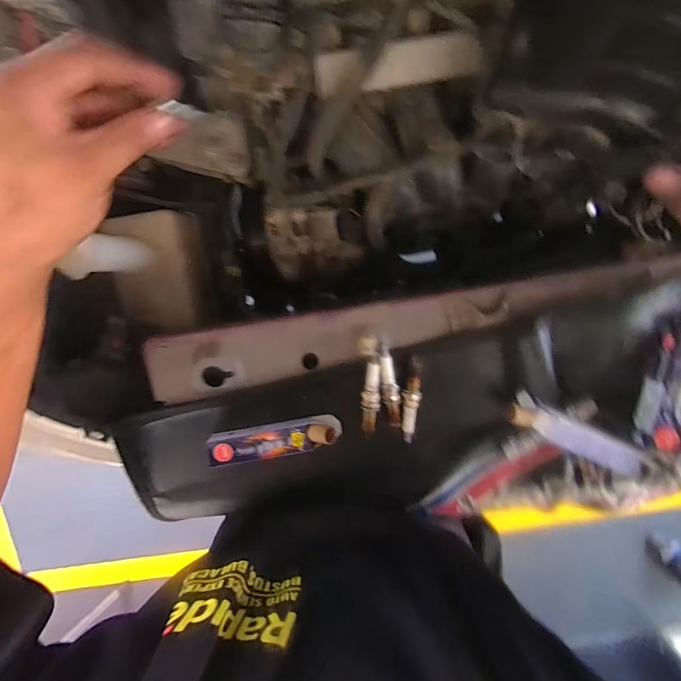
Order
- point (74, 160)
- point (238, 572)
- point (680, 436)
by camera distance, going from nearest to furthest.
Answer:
point (74, 160) < point (238, 572) < point (680, 436)

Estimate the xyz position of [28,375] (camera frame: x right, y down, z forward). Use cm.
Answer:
(-21.9, 2.5, 26.3)

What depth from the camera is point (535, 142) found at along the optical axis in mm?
295

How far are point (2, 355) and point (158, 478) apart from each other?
7.40 inches

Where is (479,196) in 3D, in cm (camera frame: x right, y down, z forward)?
(15.7, -16.3, 42.3)

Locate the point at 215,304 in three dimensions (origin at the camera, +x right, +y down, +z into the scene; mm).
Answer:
(-172, -49, 514)

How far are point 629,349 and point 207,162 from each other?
0.466 meters

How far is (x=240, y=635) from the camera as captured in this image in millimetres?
217

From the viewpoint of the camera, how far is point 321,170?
15.31 inches

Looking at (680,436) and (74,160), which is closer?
(74,160)

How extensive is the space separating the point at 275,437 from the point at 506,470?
214 mm

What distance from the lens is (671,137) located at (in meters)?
0.236

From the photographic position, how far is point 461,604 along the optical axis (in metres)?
0.238

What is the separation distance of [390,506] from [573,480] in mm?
171

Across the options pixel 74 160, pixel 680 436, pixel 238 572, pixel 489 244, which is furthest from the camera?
pixel 489 244

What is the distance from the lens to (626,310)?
33.0 cm

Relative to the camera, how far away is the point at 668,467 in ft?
1.099

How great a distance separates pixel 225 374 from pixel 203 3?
1.053ft

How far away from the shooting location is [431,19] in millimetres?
335

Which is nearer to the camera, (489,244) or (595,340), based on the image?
(595,340)

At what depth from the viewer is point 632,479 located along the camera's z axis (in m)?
0.346

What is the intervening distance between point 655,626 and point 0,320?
7.865ft

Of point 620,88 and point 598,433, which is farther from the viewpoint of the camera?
point 598,433
